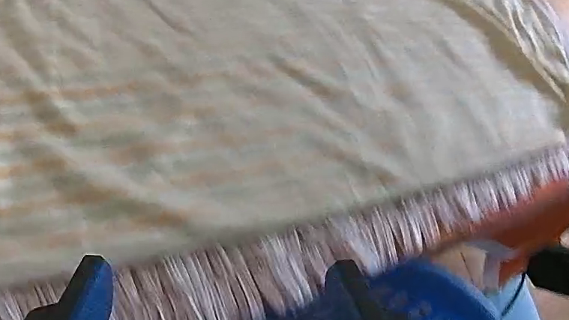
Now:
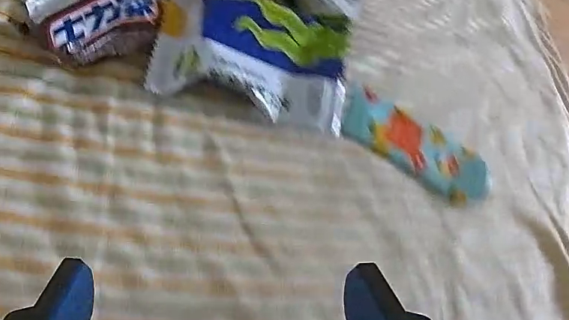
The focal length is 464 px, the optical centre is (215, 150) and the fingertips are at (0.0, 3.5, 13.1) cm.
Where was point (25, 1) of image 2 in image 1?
out of view
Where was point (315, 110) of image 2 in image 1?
out of view
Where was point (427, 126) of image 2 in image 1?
out of view
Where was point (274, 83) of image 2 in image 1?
out of view
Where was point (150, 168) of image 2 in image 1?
out of view
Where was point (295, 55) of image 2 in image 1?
out of view
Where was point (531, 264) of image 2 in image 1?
[455, 27]
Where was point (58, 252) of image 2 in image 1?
[24, 58]
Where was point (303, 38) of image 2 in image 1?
out of view
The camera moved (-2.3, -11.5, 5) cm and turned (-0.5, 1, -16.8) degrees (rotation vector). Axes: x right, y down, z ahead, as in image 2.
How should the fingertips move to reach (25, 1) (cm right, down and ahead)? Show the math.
Same point in image 1: out of view, so can't triangulate
Estimated depth ~ 19.7 cm
Right of the camera ~ -8.9 cm
Down from the camera ~ -7.0 cm
Offset = (right, down, depth) - fingertips = (-8.9, -7.0, 19.7) - (0.0, 3.5, 13.1) = (-8.9, -10.5, 6.6) cm
If I closed now, would that point be between the fingertips? no
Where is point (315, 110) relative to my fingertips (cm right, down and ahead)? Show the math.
Same point in image 1: out of view, so can't triangulate
Estimated depth ~ 22.3 cm
Right of the camera = (x - centre x) * depth / focal length = (315 - 215) * 22.3 / 464 = 4.8 cm
Down from the camera = (y - centre y) * depth / focal length = (110 - 150) * 22.3 / 464 = -1.9 cm
Offset = (right, down, depth) - fingertips = (4.8, -1.9, 22.3) - (0.0, 3.5, 13.1) = (4.8, -5.4, 9.2) cm
If I closed now, would that point be between the fingertips? no
